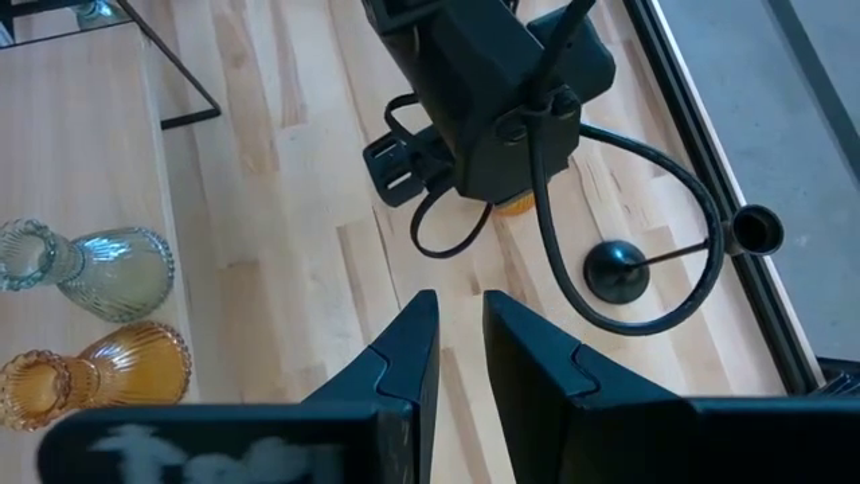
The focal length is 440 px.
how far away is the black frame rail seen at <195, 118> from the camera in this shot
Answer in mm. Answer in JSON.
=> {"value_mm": 498}
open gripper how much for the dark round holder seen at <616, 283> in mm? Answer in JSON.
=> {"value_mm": 65}
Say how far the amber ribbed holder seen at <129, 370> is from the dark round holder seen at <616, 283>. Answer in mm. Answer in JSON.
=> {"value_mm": 422}
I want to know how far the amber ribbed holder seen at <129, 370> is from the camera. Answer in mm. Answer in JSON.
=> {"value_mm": 274}
